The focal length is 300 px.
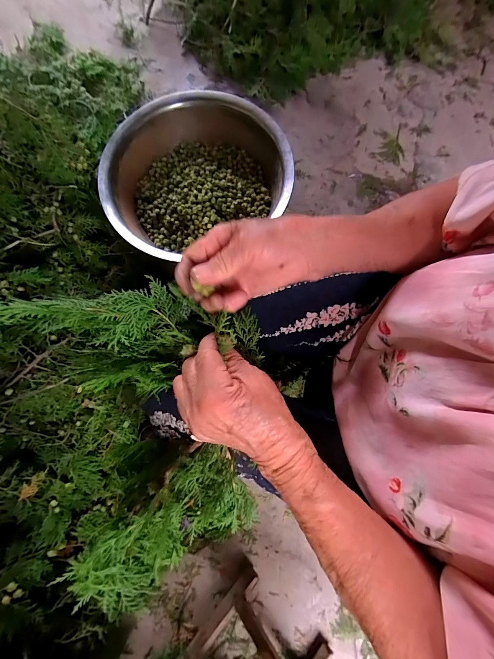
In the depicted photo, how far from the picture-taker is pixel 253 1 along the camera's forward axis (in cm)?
87.5

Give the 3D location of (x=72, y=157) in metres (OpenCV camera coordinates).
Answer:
(-0.364, -0.359, 0.622)

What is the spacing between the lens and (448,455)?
21.2 cm

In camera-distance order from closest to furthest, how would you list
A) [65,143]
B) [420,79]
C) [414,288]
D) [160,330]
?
[414,288] < [160,330] < [65,143] < [420,79]

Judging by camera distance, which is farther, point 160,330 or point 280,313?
point 280,313

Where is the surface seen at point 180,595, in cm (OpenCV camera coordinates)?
(-14.0, 56.2, 63.1)

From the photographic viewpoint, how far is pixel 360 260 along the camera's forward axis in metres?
0.286

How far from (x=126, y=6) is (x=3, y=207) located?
0.812 m

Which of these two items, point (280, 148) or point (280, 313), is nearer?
point (280, 313)

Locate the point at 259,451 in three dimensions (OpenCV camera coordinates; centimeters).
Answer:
(0.9, 9.5, 23.2)

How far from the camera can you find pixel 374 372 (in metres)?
0.303

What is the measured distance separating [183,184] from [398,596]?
839mm

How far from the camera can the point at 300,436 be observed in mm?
239

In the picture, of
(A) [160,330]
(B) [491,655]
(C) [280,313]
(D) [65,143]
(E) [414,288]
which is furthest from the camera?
(D) [65,143]

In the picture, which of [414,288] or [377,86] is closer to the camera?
[414,288]

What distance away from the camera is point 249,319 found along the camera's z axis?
29.3cm

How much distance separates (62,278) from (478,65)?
1.363 meters

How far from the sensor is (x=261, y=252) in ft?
0.824

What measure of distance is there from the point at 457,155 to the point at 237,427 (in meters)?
1.053

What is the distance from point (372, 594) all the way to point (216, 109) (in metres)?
0.933

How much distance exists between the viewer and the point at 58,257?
0.675 meters

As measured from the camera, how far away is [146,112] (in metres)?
0.725

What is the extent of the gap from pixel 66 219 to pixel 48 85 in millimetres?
435
